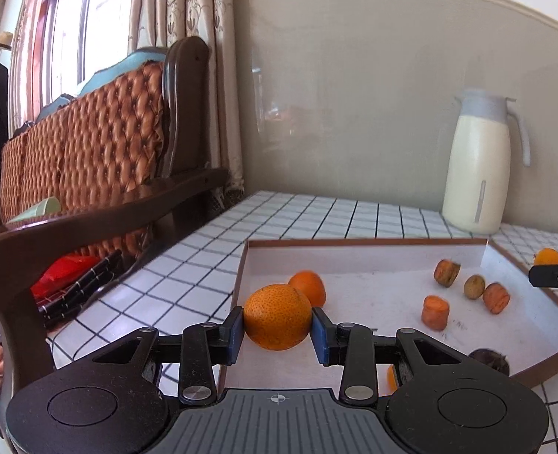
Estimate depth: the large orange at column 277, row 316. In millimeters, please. 129 millimeters
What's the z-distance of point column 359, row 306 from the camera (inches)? 10.3 inches
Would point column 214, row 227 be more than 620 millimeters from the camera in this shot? No
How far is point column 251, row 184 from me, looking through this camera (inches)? 28.7 inches
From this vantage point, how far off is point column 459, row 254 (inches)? 12.3 inches
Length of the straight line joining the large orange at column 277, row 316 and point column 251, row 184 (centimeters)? 62.3 centimeters
